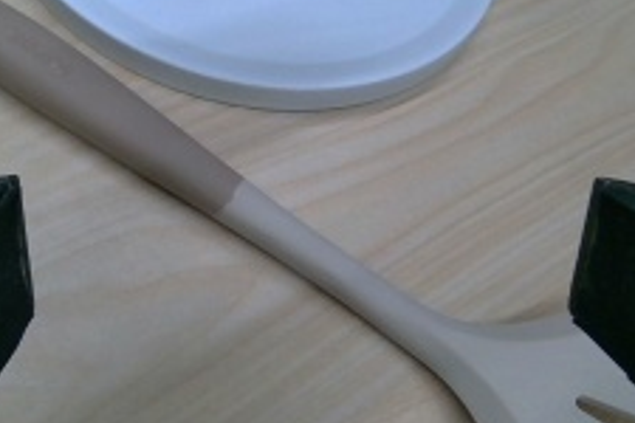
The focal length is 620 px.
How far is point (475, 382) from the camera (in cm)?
17.4
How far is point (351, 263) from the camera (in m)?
0.187
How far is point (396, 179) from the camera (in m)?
0.214
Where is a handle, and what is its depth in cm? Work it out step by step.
Position in the image: (7, 43)
Opposite edges: (61, 123), (98, 67)
Apparent size = √((98 - 61)² + (123 - 67)²) = 67 px
Real size ≈ 2.1 cm
Depth = focal length × real size / apparent size = 620 × 2.1 / 67 = 19.4 cm
